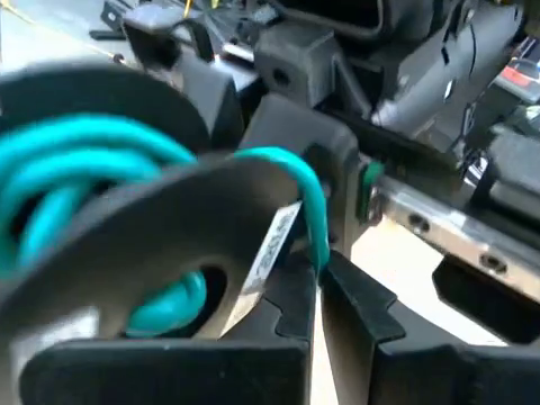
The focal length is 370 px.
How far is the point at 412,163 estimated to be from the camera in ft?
0.340

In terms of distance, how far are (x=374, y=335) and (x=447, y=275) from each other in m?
0.065

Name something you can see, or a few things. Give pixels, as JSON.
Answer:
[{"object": "teal cord", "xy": [316, 230]}]

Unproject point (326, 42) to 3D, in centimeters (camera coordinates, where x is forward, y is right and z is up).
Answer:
(10.7, 1.7, 4.7)

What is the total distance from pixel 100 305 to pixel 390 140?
84 mm

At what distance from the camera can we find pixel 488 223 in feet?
0.311

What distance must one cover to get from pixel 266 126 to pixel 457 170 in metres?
0.053

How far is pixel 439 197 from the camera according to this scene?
0.100m

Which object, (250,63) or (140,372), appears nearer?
(140,372)

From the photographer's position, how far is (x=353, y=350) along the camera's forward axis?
6.7 cm

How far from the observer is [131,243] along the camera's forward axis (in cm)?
6.3

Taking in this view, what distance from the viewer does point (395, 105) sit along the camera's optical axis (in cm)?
11.6

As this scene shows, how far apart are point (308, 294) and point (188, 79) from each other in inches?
2.96

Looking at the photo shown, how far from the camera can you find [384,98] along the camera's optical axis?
112 mm

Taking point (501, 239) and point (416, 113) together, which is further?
point (416, 113)

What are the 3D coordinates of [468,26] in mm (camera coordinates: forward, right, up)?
(140, 77, 68)

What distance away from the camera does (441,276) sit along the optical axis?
0.366ft

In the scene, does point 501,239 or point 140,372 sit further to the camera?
point 501,239
